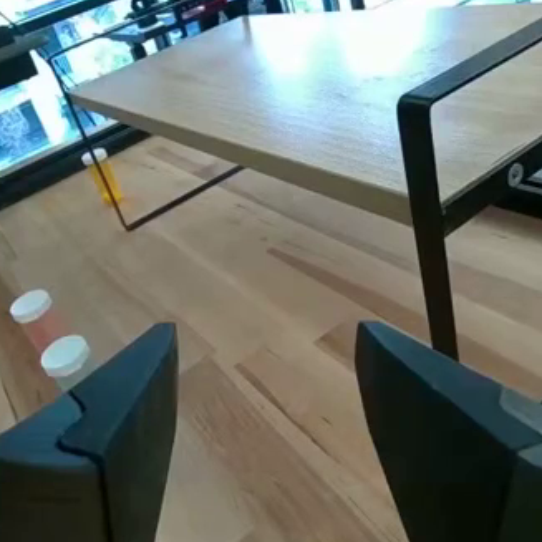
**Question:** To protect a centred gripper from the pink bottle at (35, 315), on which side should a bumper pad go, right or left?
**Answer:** Left

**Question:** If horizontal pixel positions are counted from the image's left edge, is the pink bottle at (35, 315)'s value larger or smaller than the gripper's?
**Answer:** Smaller

